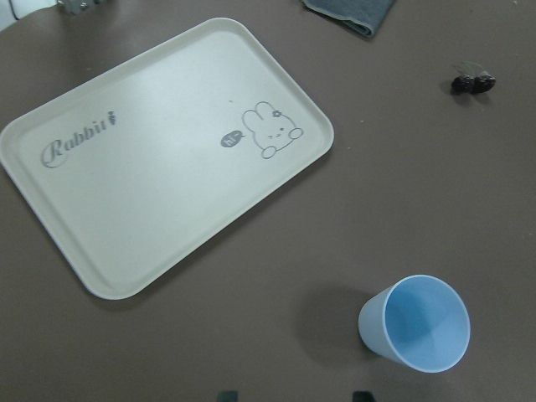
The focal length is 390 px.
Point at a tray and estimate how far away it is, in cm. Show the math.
Pixel: (151, 183)
Endpoints: (45, 229), (274, 59)
Size in the image = √((274 - 45)² + (229 - 59)²) = 285 px
Actual size ≈ 31.4 cm
Depth = focal length × actual size / size in the image = 390 × 31.4 / 285 = 43.0 cm
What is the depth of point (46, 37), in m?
0.444
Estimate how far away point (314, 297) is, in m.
0.393
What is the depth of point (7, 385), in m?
0.326
